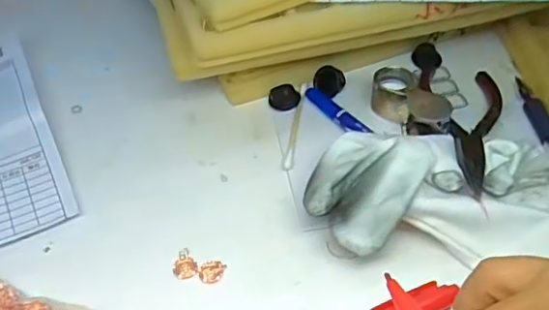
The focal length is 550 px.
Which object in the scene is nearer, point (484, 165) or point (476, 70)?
point (484, 165)

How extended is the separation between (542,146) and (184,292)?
8.32 inches

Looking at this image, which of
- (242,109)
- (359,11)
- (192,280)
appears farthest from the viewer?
(242,109)

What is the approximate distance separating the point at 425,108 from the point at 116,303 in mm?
187

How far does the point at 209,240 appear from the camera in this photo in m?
0.277

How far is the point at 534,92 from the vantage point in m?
0.331

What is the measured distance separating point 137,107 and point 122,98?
0.015 m

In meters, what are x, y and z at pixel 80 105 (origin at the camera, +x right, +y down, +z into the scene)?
(-0.120, -0.031, 0.340)

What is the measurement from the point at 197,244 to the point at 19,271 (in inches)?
3.31

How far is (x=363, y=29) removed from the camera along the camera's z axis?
0.303 meters

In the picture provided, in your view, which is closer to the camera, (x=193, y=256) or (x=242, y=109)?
(x=193, y=256)

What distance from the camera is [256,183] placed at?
30.0 centimetres

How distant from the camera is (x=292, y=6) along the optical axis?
285 millimetres

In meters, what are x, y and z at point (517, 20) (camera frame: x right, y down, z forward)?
(0.162, -0.089, 0.366)

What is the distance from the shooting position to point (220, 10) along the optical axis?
269 millimetres

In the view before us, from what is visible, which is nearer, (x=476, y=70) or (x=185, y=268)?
(x=185, y=268)

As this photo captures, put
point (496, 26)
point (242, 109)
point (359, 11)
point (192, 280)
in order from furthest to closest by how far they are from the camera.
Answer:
point (496, 26) > point (242, 109) > point (359, 11) > point (192, 280)

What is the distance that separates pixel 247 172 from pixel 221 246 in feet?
0.157

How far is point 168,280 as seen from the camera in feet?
0.858

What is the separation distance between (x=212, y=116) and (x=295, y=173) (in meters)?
0.069

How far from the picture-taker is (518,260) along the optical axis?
199 mm

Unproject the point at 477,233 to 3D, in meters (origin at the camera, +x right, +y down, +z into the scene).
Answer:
(0.096, 0.037, 0.261)

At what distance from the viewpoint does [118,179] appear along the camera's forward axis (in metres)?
0.301
